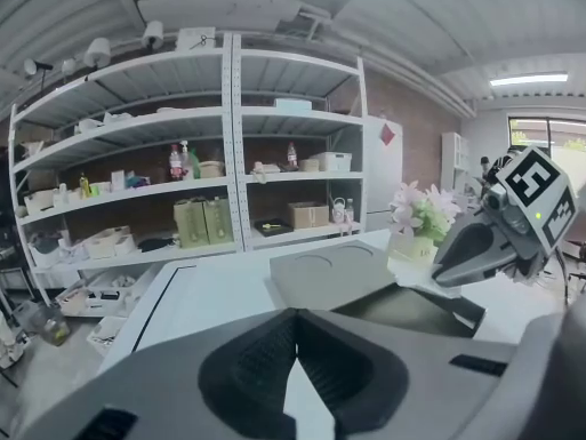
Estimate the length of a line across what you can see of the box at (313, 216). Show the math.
Real size ≈ 30.8 cm
Endpoints: (289, 216), (328, 216)
Size in the image = 328 − 289 = 39 px
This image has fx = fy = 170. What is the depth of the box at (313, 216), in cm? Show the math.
Depth = focal length × real size / size in the image = 170 × 30.8 / 39 = 134.3 cm
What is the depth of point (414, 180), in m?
2.447
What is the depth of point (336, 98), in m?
1.701
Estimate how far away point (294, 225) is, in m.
1.288
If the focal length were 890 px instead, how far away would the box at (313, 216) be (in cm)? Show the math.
Depth = focal length × real size / size in the image = 890 × 30.8 / 39 = 702.9 cm
